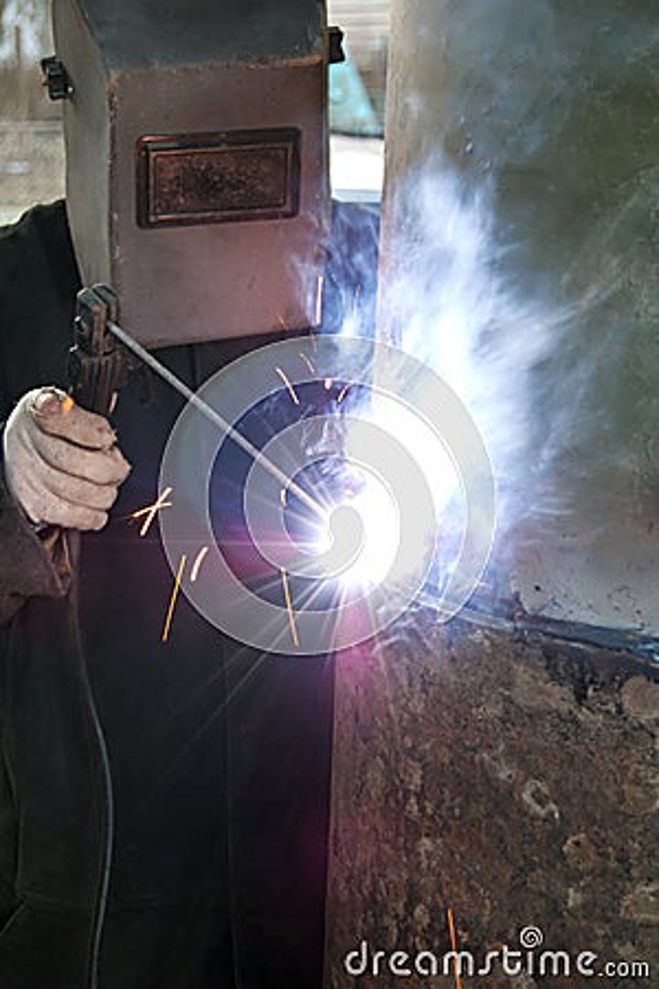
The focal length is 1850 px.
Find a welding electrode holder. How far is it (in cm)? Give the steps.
Location: (95, 352)
Edge pixels: (95, 286), (99, 414)
Apparent size = sqrt((99 - 95)^2 + (414 - 286)^2) = 128 px
Physical size: about 10.5 cm
Depth = focal length * physical size / apparent size = 1850 * 10.5 / 128 = 151.8 cm
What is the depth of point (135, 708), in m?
1.931
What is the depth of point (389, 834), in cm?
127.8
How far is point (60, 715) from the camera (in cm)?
195.4
